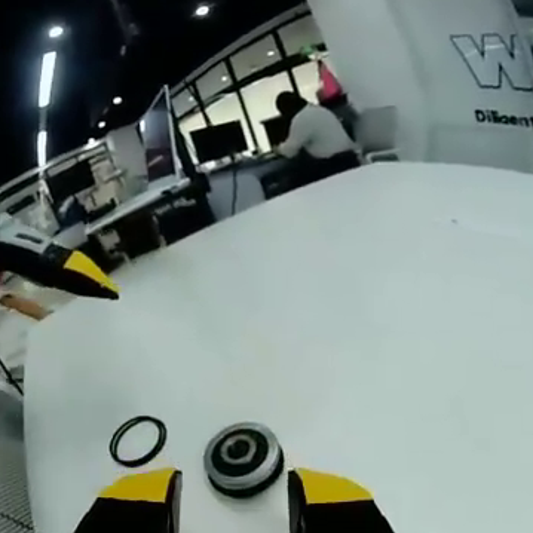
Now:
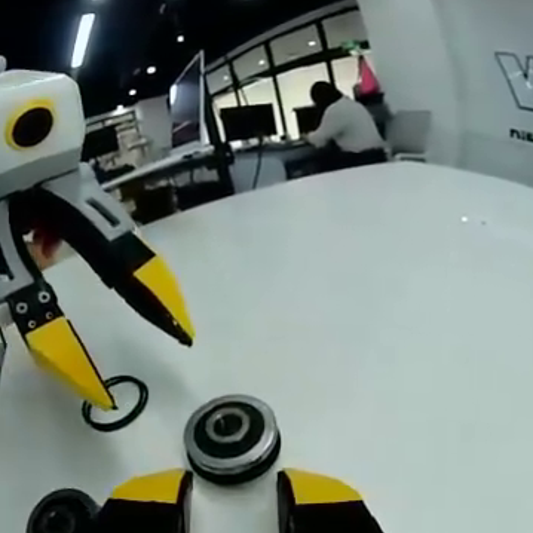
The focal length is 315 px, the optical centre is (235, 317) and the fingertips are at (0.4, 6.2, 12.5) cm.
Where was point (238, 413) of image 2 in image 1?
[246, 439]
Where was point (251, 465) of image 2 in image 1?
[260, 480]
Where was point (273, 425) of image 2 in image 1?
[276, 444]
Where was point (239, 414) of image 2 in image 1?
[247, 440]
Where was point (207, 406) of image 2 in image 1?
[219, 435]
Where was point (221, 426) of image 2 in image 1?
[233, 451]
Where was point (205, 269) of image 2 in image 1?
[196, 301]
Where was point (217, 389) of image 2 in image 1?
[226, 419]
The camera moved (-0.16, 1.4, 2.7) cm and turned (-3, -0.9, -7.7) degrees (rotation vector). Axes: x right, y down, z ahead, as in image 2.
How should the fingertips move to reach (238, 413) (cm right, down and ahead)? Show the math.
In image 1: (246, 439)
Lens distortion: small
Corrected for the turn = (246, 439) rotated by (3, 0.9, 7.7) degrees = (236, 421)
Parallax in y = 421 - 413 = 8 px, too small to triangulate
Depth by eye ~ 13.7 cm
Right of the camera = (x - centre x) * depth / focal length = (238 - 235) * 13.7 / 315 = 0.1 cm
Down from the camera = (y - centre y) * depth / focal length = (413 - 317) * 13.7 / 315 = 4.2 cm
From the fingertips = (right, down, depth) - fingertips = (0.1, 4.2, 13.7) - (0.4, 6.2, 12.5) = (-0.3, -2.0, 1.2) cm
Between the fingers? no
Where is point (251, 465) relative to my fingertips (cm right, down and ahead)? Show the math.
In image 1: (260, 480)
Lens distortion: too large to triangulate
Depth by eye ~ 11.8 cm
Right of the camera ~ 0.6 cm
Down from the camera ~ 6.0 cm
From the fingertips = (right, down, depth) - fingertips = (0.6, 6.0, 11.8) - (0.4, 6.2, 12.5) = (0.2, -0.2, -0.7) cm
Between the fingers? yes
